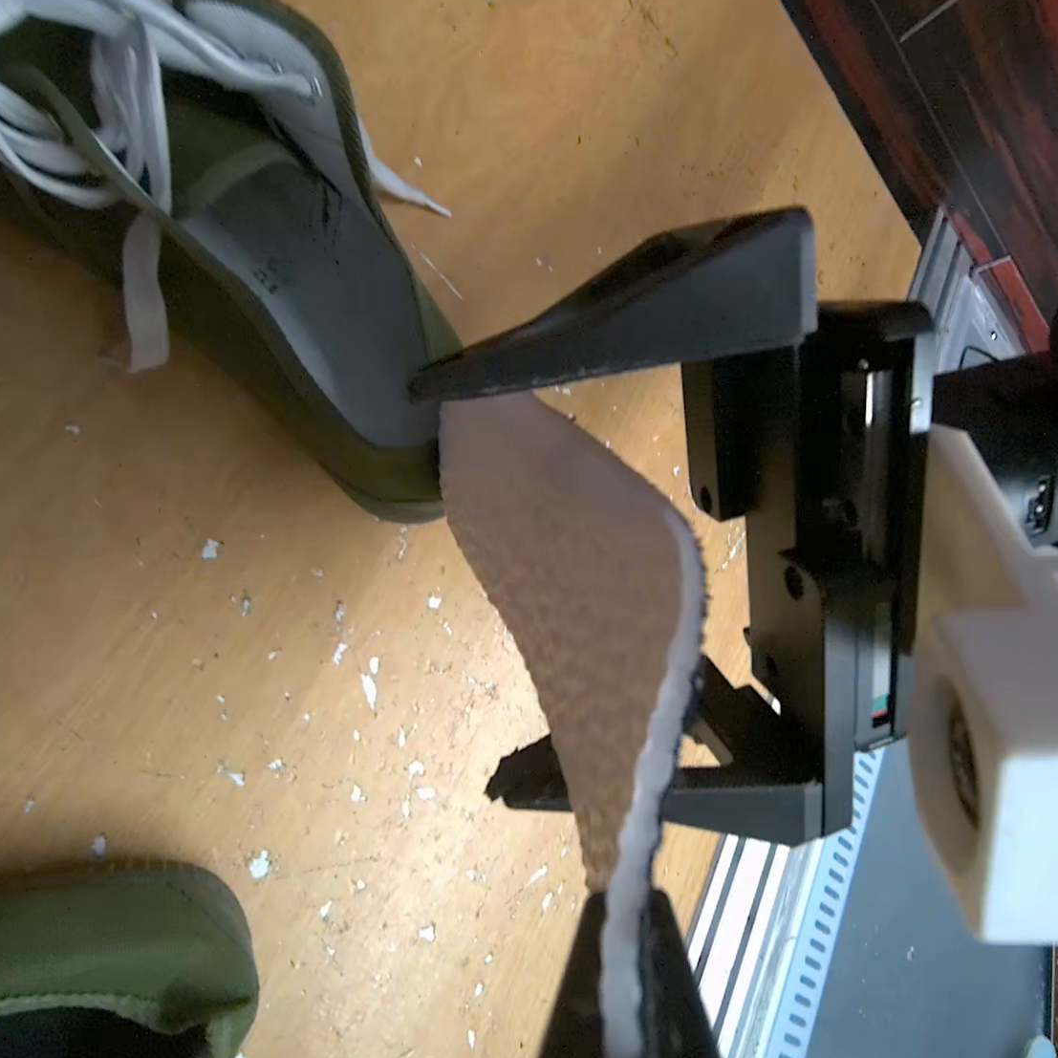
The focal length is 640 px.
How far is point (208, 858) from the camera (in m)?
0.246
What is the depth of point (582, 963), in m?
0.077
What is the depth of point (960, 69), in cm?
55.2
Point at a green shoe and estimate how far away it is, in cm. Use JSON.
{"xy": [219, 159], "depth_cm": 19.8}
